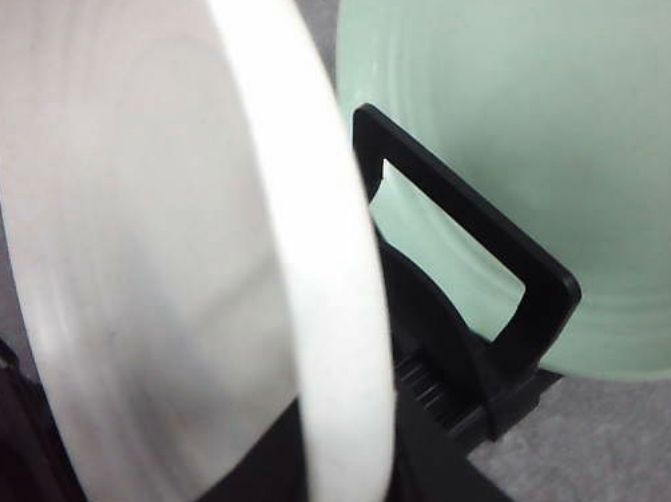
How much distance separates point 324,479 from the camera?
3.03 inches

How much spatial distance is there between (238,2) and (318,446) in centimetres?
5.6

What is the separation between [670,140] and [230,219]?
0.466 feet

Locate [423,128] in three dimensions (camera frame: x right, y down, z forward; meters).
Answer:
(0.038, -0.052, 0.259)

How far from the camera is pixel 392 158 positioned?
0.742 ft

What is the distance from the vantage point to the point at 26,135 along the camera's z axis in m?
0.217

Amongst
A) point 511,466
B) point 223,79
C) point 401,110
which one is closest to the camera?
point 223,79

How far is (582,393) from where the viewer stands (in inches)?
9.57

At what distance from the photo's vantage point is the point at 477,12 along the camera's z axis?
0.235 metres

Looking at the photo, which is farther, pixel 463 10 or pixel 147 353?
pixel 463 10

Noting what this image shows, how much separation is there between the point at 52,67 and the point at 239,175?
9.3cm

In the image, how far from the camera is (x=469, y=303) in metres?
0.237

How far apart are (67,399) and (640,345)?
19.7cm

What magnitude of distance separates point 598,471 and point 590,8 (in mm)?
167

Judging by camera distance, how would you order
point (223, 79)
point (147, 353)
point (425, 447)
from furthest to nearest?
point (147, 353)
point (223, 79)
point (425, 447)

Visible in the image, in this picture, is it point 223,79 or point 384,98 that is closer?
point 223,79

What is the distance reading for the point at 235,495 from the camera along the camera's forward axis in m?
0.083

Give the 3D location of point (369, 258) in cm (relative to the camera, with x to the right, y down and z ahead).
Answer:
(0.4, 0.1, 7.8)

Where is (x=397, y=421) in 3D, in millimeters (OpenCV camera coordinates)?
(11, 29, 104)

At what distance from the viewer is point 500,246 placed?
0.651ft

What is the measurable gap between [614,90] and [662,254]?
57mm

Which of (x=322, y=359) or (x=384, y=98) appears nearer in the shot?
(x=322, y=359)

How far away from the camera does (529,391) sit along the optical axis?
0.225m
